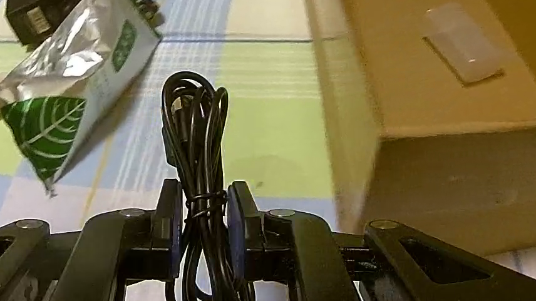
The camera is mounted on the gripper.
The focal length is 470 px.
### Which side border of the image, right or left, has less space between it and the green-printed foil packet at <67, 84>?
Left.

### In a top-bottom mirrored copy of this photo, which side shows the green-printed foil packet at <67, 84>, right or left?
Left.

